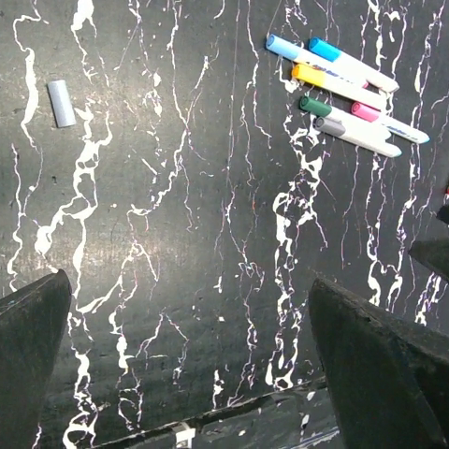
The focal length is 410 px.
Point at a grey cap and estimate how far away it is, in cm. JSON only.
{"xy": [61, 103], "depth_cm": 27.3}
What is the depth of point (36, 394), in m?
0.12
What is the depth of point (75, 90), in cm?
28.2
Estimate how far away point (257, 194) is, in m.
0.37
